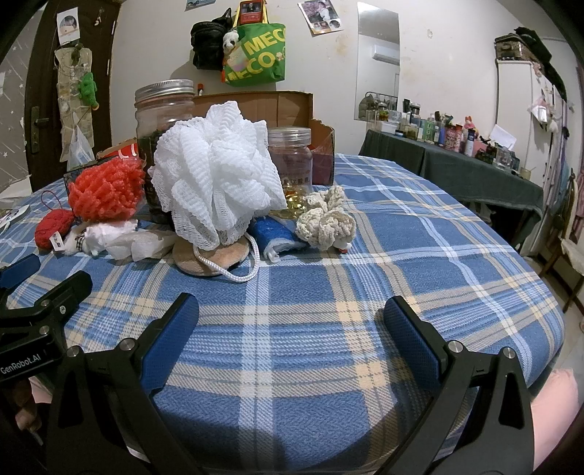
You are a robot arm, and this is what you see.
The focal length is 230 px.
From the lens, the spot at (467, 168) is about 704 mm away.
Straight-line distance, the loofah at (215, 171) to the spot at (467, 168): 1012 mm.
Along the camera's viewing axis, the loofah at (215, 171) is 119 mm out.
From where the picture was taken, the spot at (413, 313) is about 84 mm away.
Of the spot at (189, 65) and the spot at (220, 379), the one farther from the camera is the spot at (189, 65).
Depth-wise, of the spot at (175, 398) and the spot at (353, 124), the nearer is the spot at (175, 398).
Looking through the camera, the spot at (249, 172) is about 126 mm away.
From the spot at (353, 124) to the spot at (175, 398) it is 1477 mm.
